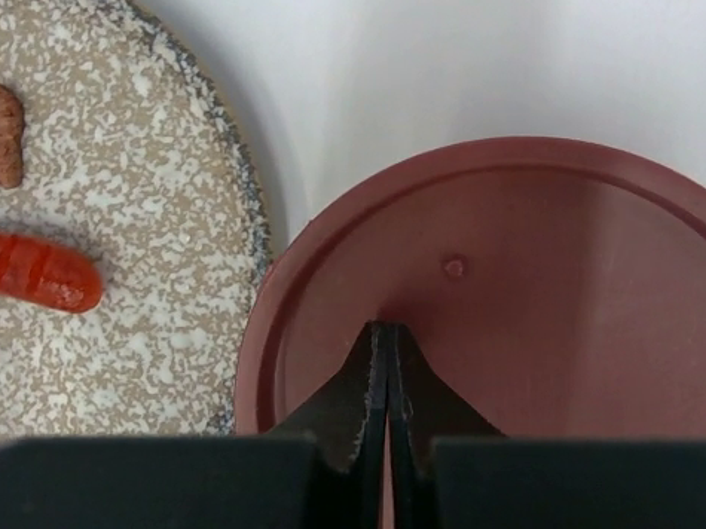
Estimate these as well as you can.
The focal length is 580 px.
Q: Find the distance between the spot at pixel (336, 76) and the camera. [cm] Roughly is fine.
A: Looks like 24 centimetres.
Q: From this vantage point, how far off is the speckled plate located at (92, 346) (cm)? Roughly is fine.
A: 28 centimetres, roughly.
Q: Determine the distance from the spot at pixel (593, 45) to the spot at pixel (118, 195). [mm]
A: roughly 212 millimetres
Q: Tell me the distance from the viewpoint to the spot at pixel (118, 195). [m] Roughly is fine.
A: The spot at pixel (118, 195) sits about 0.27 metres away.
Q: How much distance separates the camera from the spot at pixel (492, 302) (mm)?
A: Its depth is about 148 millimetres.
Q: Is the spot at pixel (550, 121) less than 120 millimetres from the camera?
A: no
